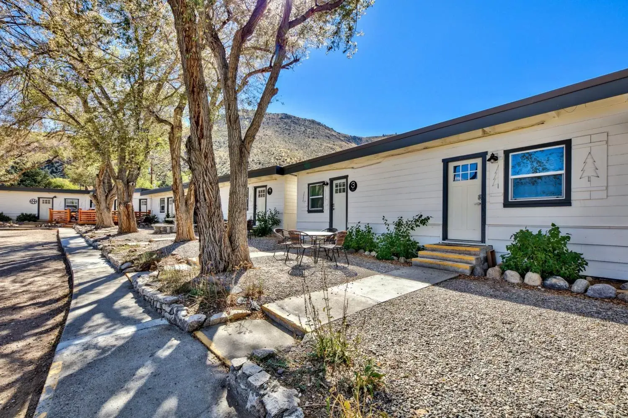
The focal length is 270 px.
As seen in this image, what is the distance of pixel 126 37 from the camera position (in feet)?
16.3

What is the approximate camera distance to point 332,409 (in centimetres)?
152

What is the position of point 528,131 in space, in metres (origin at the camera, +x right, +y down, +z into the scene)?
(4.13, -1.50, 5.16)

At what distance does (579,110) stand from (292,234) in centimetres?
559

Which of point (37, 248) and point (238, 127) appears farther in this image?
point (37, 248)

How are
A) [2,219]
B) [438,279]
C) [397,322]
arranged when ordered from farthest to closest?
[2,219]
[438,279]
[397,322]

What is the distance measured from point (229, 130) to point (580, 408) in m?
5.35

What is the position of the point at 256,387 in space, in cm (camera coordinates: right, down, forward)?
(-36, 112, 169)

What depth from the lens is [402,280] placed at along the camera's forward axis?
15.2ft

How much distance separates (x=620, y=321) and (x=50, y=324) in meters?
6.60

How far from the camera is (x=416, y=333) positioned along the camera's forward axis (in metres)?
2.59

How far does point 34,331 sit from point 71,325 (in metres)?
0.58

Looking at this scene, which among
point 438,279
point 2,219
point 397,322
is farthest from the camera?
point 2,219

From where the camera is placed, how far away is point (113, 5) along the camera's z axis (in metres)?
4.88

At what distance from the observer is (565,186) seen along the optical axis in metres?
4.75

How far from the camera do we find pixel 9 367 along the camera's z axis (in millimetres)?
2398

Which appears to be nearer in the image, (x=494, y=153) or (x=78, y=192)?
(x=494, y=153)

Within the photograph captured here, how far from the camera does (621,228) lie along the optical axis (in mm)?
4262

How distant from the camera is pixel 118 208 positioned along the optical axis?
12.1m

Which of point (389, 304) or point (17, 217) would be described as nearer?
point (389, 304)

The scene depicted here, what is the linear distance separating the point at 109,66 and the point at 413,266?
8.82 metres

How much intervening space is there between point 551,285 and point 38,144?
73.9 feet

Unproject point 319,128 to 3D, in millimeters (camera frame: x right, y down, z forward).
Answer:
(1135, -16107, 54000)
